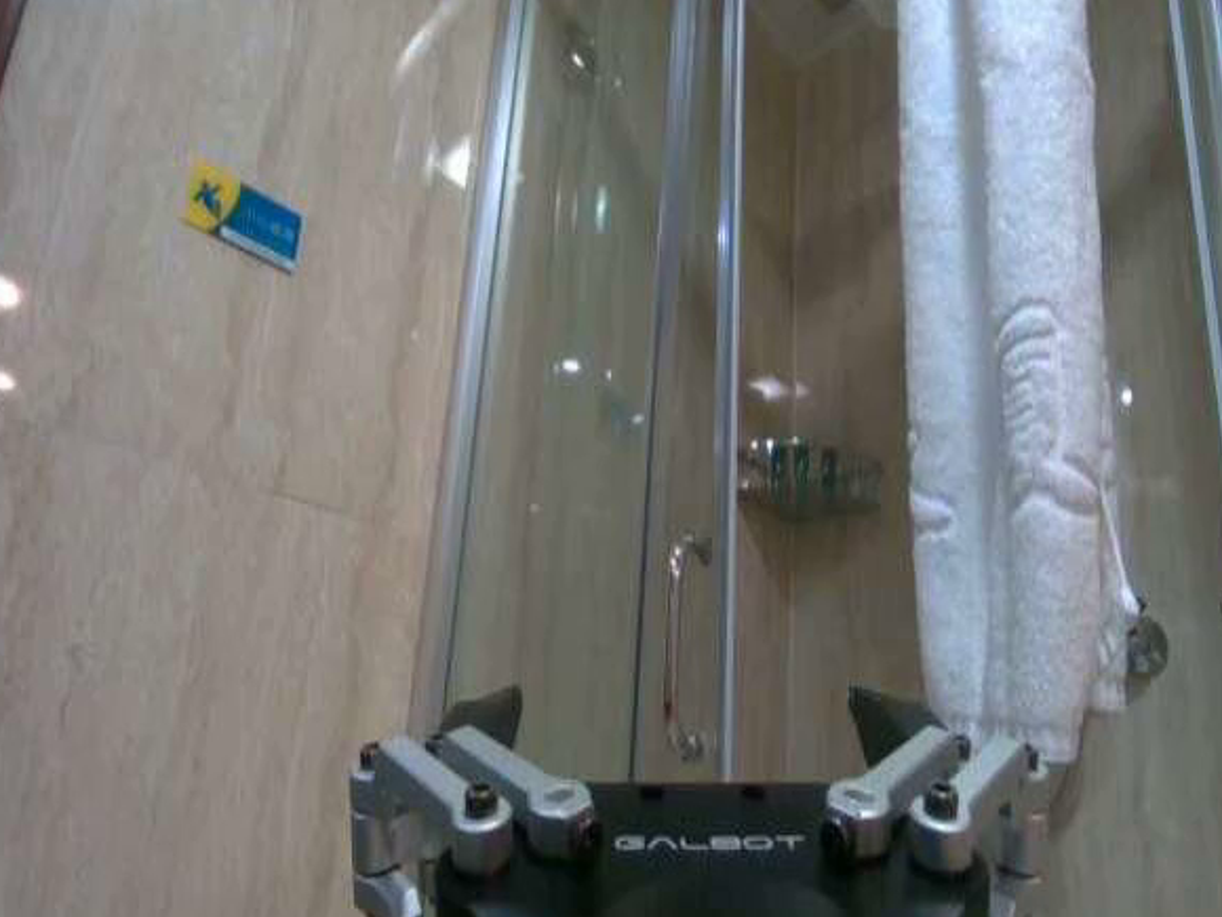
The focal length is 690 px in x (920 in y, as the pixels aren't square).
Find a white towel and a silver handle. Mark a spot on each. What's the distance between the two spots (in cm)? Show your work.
White towel: at (1027, 606), depth: about 41.7 cm
Silver handle: at (690, 745), depth: about 59.6 cm
Offset across the image: about 22.7 cm
Depth offset = 59.6 - 41.7 = 17.9 cm
Total distance = sqrt(offset across the image^2 + depth offset^2) = sqrt(22.7^2 + 17.9^2) = 28.9 cm
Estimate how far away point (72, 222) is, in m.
0.681
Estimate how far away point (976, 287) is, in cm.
53.0
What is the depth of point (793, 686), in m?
1.375
